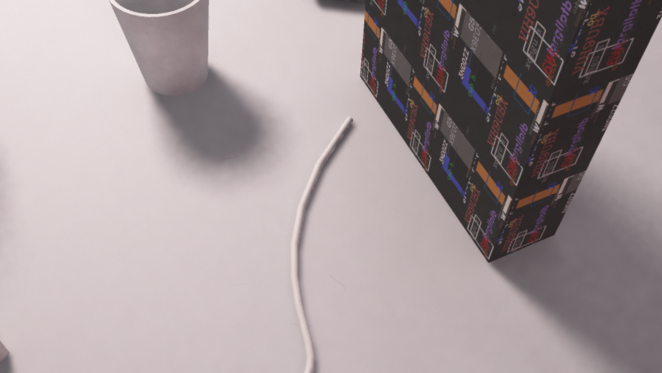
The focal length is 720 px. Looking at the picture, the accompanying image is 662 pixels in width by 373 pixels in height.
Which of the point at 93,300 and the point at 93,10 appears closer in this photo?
the point at 93,300

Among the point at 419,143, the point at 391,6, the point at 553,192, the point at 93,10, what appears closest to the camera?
the point at 553,192

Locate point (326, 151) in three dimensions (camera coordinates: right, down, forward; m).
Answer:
(-0.003, -0.027, 0.561)

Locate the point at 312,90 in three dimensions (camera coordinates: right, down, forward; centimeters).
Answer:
(-1.6, -8.0, 60.8)

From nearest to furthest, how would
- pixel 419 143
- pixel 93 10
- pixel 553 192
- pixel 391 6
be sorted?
pixel 553 192 < pixel 391 6 < pixel 419 143 < pixel 93 10

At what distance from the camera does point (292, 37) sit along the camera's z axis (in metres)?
0.647

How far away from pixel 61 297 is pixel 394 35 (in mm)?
296

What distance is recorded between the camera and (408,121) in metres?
0.554

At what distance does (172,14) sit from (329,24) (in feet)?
0.588

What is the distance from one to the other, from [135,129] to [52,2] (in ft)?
0.606

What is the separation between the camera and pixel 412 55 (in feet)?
1.674

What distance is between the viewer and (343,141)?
57.5 cm

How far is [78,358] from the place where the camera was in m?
0.461

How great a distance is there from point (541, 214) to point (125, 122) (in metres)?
0.330

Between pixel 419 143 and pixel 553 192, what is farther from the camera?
pixel 419 143

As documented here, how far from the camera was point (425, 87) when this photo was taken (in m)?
0.509

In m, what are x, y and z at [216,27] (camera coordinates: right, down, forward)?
(-0.104, -0.144, 0.653)

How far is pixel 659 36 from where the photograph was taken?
65.8 cm

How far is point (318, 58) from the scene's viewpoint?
63.2 centimetres

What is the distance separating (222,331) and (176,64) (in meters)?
0.218

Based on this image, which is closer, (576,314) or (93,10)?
(576,314)

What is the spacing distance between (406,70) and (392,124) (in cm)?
6.9

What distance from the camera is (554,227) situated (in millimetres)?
514
